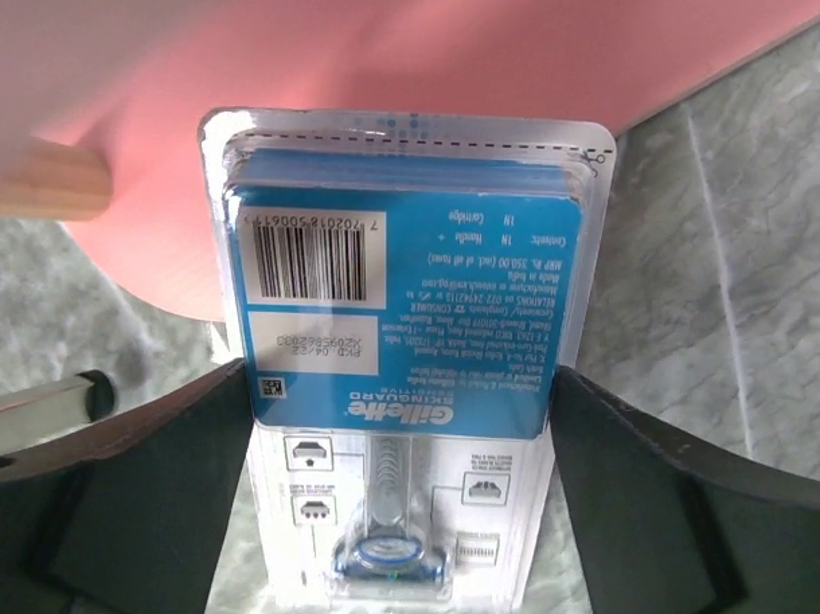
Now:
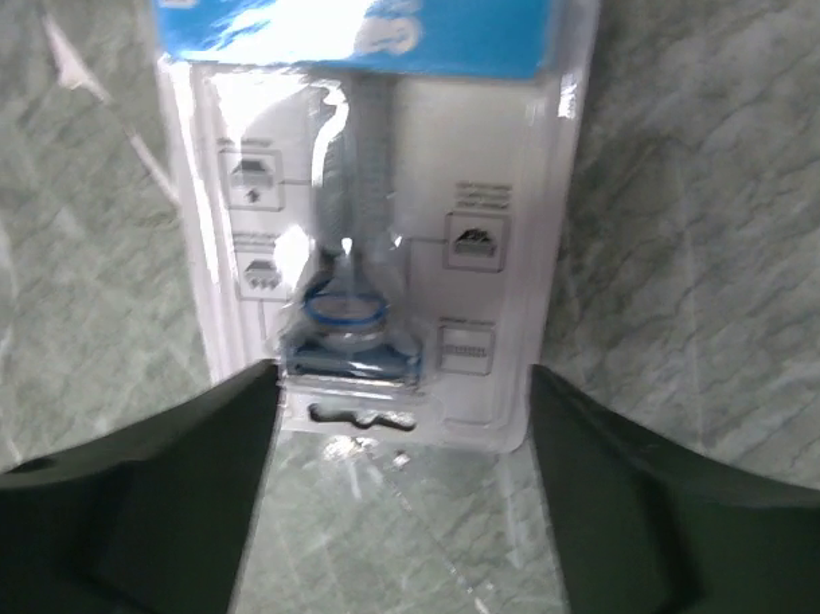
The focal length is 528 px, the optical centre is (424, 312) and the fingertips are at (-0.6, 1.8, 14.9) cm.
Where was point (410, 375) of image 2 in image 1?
[437, 580]
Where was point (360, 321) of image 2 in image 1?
[402, 558]
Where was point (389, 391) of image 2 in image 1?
[420, 594]
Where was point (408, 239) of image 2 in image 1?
[432, 487]
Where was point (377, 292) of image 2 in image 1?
[415, 537]
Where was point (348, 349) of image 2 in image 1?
[390, 572]
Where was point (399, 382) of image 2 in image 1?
[429, 587]
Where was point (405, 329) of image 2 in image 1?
[434, 554]
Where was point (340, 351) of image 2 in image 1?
[383, 574]
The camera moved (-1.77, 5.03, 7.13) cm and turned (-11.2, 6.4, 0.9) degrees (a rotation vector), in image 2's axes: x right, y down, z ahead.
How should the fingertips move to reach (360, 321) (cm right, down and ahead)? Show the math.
Same point in image 1: (402, 558)
Lens distortion: small
Without the rotation = (402, 558) rotated by (11.2, -6.4, -0.9) degrees = (349, 444)
Disparity in y = 444 - 321 = 123 px
Pixels from centre = 444 - 312 = 132 px
Depth = (focal length · move down - pixels from centre · move ahead) / disparity = (528 · 5.03 - 132 · 7.13) / 123 = (2655.84 - 941.16) / 123 = 1714.68 / 123 = 13.9 cm
Right of the camera = (x - centre x) · depth / focal length = (360 - 424) · 13.9 / 528 = -1.7 cm
Down from the camera = (y - centre y) · depth / focal length = (321 - 312) · 13.9 / 528 = 0.2 cm
Offset = (right, down, depth) - fingertips = (-1.7, 0.2, 13.9) - (-0.6, 1.8, 14.9) = (-1.1, -1.6, -1.0) cm
Is that point where the fingertips would close? maybe
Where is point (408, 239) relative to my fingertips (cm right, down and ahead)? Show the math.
Same point in image 1: (432, 487)
Lens distortion: small
Without the rotation = (432, 487) rotated by (11.2, -6.4, -0.9) degrees = (375, 379)
Disparity in y = 379 - 239 = 140 px
Pixels from centre = 379 - 312 = 67 px
Depth = (focal length · move down - pixels from centre · move ahead) / disparity = (528 · 5.03 - 67 · 7.13) / 140 = (2655.84 - 477.71) / 140 = 2178.13 / 140 = 15.6 cm
Right of the camera = (x - centre x) · depth / focal length = (408 - 424) · 15.6 / 528 = -0.5 cm
Down from the camera = (y - centre y) · depth / focal length = (239 - 312) · 15.6 / 528 = -2.2 cm
Offset = (right, down, depth) - fingertips = (-0.5, -2.2, 15.6) - (-0.6, 1.8, 14.9) = (0.1, -4.0, 0.7) cm
Is that point where the fingertips would close? no
